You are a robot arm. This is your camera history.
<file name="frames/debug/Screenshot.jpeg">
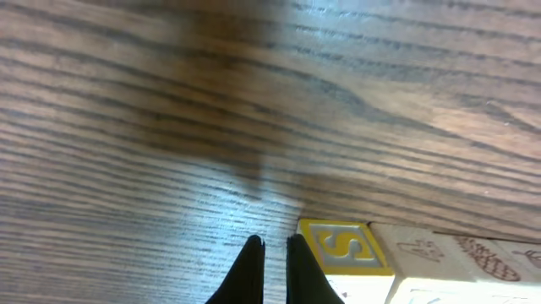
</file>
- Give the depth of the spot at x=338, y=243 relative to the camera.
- About 10.4 centimetres
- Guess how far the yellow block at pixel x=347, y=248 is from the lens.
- About 10.2 centimetres
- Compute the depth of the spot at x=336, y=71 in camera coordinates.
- About 9.2 centimetres
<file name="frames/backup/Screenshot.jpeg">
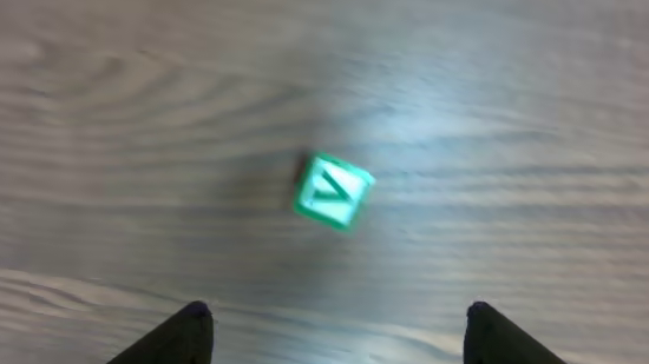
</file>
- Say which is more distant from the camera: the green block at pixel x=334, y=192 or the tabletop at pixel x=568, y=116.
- The tabletop
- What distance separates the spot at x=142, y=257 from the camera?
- About 20.8 centimetres
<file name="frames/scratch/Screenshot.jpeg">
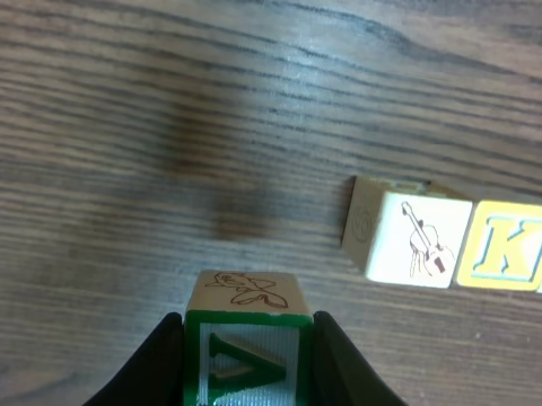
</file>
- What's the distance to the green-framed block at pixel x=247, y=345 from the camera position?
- About 8.2 centimetres
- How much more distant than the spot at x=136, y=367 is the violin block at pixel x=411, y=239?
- About 5.7 centimetres
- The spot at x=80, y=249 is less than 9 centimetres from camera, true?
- No
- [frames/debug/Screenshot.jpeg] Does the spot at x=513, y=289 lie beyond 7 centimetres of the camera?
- Yes
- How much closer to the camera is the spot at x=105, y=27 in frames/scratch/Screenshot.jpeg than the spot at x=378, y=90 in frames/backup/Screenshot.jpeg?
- 8.2 centimetres
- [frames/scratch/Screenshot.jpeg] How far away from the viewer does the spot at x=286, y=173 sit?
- About 14.1 centimetres
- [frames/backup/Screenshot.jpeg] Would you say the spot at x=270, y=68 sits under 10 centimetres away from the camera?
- No
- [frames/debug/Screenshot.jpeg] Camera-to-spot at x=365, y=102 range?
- About 9.7 centimetres
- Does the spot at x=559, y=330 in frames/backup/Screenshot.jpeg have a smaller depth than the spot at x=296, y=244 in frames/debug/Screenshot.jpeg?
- No
